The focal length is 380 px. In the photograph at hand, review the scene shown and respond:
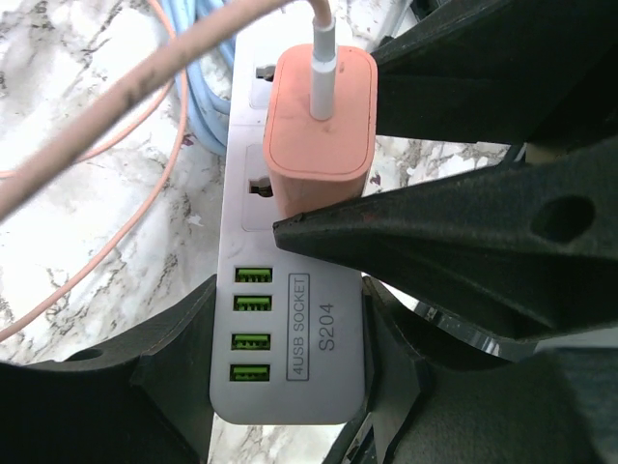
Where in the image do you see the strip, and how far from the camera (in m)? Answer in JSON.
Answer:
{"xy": [290, 319], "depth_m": 0.123}

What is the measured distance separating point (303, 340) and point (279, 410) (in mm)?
22

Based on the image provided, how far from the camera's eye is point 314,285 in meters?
0.126

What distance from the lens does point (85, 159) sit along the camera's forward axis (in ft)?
0.643

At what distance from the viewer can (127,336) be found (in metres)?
0.088

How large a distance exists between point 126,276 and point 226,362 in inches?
4.62

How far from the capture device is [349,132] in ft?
0.305

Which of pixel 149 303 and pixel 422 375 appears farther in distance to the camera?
pixel 149 303

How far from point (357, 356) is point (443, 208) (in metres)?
0.062

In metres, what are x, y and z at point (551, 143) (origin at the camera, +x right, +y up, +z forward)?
(0.075, 0.029, 0.117)

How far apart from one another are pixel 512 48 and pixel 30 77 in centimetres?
21.1

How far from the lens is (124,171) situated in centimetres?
20.4

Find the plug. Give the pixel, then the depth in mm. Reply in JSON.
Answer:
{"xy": [319, 126], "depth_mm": 94}

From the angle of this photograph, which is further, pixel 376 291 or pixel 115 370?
pixel 376 291

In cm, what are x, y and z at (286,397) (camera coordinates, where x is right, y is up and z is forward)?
(-0.8, -4.9, 11.6)

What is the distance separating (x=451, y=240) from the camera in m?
0.077

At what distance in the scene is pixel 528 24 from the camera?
0.091 m

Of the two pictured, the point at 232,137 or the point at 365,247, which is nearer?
the point at 365,247

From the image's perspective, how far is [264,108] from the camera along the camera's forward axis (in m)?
0.148
